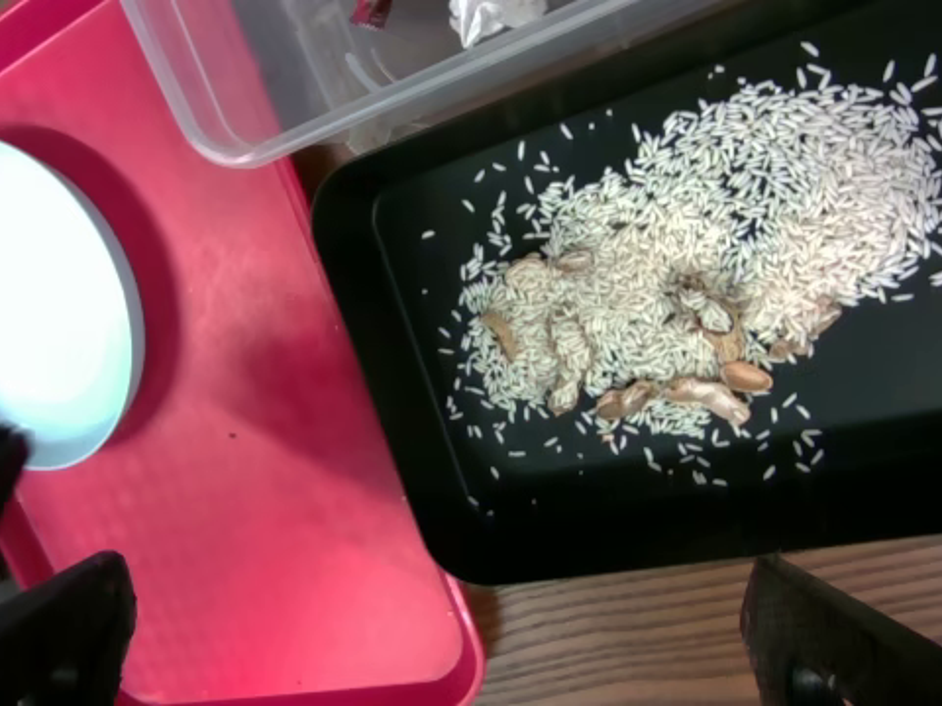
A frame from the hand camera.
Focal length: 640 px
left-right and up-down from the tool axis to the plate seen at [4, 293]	Left 24.7 cm; down 4.7 cm.
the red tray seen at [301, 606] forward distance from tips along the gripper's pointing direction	19.6 cm.
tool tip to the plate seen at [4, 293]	36.6 cm.
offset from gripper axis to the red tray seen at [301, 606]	Left 7.9 cm; down 21.1 cm.
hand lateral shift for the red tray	Left 7.9 cm.
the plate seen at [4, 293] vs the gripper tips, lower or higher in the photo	Higher.
